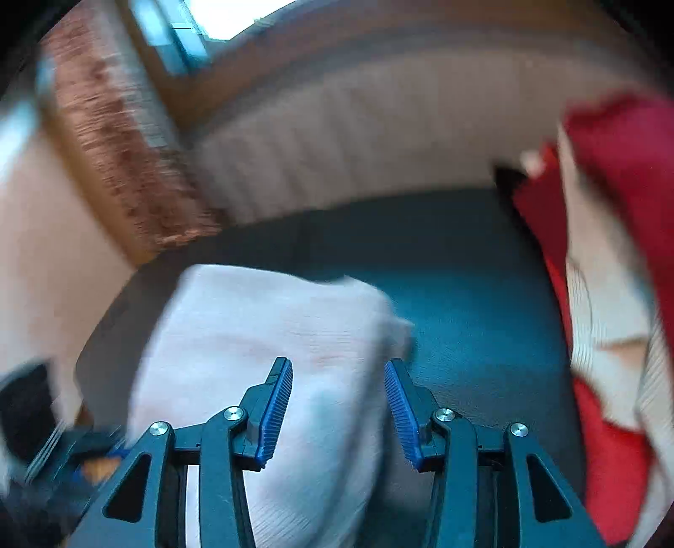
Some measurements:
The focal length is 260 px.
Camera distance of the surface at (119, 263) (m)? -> Roughly 1.25m
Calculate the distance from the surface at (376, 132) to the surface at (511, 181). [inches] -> Roughly 12in
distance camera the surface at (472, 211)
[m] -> Roughly 0.36m
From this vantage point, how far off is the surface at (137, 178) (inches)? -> Roughly 20in
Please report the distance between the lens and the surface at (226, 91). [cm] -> Roughly 43cm
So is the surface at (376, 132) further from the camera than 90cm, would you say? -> Nope
